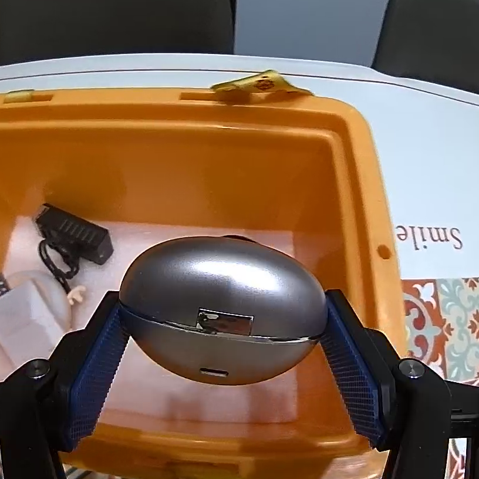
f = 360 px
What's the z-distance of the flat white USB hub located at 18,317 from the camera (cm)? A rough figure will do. Around 21 cm.
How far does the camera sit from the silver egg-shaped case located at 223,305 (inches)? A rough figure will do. Around 4 in.
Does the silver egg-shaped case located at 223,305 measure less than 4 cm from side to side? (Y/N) N.
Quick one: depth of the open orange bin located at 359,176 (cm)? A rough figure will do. Around 17 cm.
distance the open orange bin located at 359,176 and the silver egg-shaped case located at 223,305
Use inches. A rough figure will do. Around 4 in.
